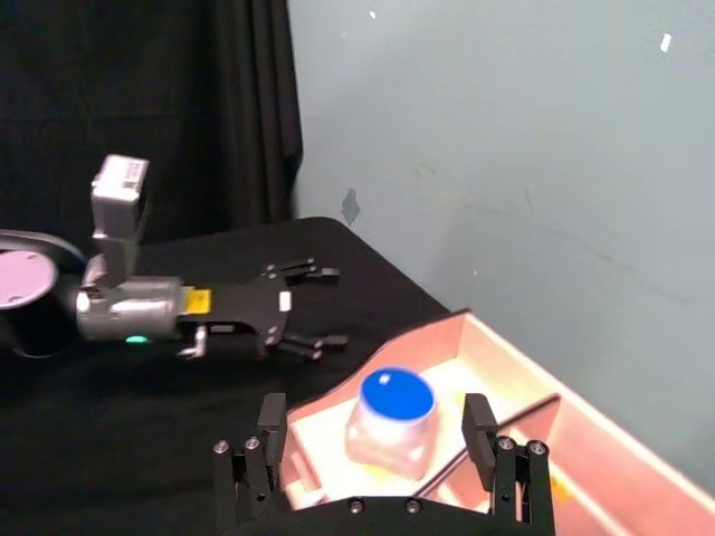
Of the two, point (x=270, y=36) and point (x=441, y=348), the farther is point (x=270, y=36).
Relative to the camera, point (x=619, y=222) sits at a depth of 40 centimeters.
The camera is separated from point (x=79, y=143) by 78 centimeters.
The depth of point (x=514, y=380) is 36 centimeters.
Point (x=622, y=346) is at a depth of 43 centimeters.
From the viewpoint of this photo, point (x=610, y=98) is 38 centimeters away.
